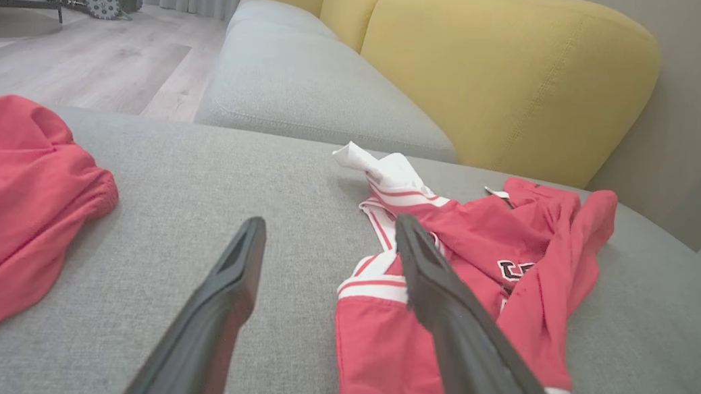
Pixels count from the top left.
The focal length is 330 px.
**Question:** Depth check: which is nearer the camera, pixel (482, 61) or pixel (292, 199)? Use a full sentence.
**Answer:** Comparing how far pixel (482, 61) and pixel (292, 199) are from the camera, the nearer is pixel (292, 199).

**Question:** Less than 100 centimetres between the lens and pixel (9, 19)?
**Answer:** No

**Question:** Can you tell how far pixel (452, 131) is from the camera (cm)? Use a full sentence.
**Answer:** From the lens, pixel (452, 131) is about 86.9 centimetres away.

**Question:** Please tell me the depth of pixel (241, 135) as seen from the camera. [cm] Use a full sentence.
**Answer:** From where the picture was taken, pixel (241, 135) is about 43.4 centimetres away.

